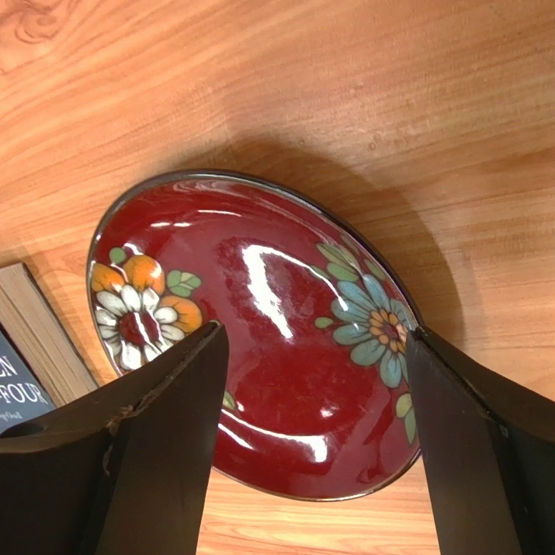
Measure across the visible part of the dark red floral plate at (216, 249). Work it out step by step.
Real span ≈ 14.9 cm
Edges: (125, 193), (407, 468)
Span in pixels = √((407 − 125)² + (468 − 193)²) = 394 px
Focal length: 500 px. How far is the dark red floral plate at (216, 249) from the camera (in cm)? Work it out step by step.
Depth = focal length × real span ÷ span in pixels = 500 × 14.9 ÷ 394 = 18.9 cm
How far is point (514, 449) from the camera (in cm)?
6.6
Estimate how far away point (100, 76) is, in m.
0.192
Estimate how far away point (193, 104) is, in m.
0.182
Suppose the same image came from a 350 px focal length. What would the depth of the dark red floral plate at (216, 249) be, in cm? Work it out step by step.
Depth = focal length × real span ÷ span in pixels = 350 × 14.9 ÷ 394 = 13.2 cm
